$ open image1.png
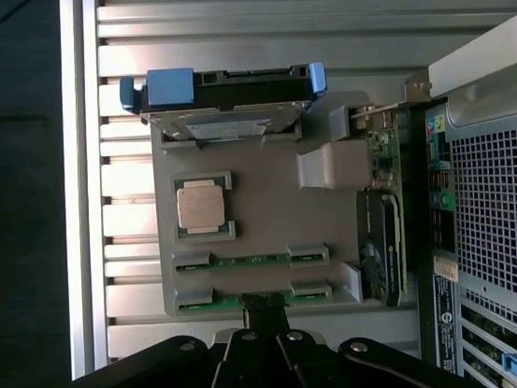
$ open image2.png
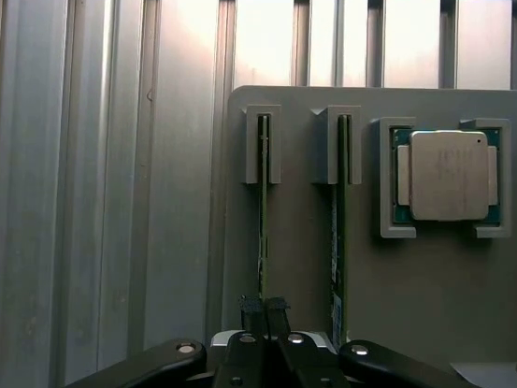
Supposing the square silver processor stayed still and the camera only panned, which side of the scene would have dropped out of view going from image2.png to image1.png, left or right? left
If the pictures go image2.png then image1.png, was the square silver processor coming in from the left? no
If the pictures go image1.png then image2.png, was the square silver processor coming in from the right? no
